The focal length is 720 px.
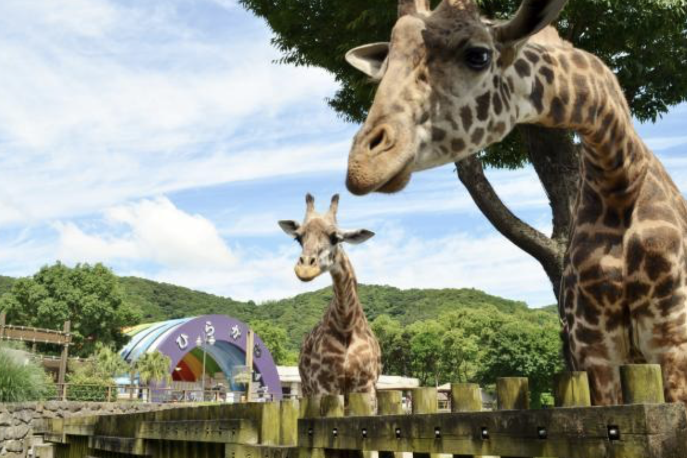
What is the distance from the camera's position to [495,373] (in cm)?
6174

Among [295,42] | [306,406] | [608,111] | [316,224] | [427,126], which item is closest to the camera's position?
[427,126]

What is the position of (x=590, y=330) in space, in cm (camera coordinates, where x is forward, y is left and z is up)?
(332, -114, -47)

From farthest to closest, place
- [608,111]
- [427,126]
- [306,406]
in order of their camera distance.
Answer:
[306,406] → [608,111] → [427,126]

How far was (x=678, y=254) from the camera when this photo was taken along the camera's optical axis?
3.21m

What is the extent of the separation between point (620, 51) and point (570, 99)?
10.3 m

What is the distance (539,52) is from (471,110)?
0.68m

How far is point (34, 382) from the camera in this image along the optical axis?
67.3ft

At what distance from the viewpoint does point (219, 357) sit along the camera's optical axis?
5464 cm

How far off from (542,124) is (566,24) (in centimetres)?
961

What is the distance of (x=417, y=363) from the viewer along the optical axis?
71.2 metres

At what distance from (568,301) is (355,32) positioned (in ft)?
34.3

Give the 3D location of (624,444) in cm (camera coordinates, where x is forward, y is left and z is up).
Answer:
(211, -83, -63)

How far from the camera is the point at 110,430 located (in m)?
7.93

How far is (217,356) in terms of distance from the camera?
54.5 metres

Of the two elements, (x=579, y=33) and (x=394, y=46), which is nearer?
(x=394, y=46)

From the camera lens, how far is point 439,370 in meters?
69.9

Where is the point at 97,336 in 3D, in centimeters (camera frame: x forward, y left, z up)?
(5675, 1908, -836)

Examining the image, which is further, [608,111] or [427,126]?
[608,111]

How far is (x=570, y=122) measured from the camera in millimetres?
3433

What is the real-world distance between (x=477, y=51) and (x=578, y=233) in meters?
1.07

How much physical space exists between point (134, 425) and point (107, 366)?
1434 inches

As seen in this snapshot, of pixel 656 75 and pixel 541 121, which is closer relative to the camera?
pixel 541 121
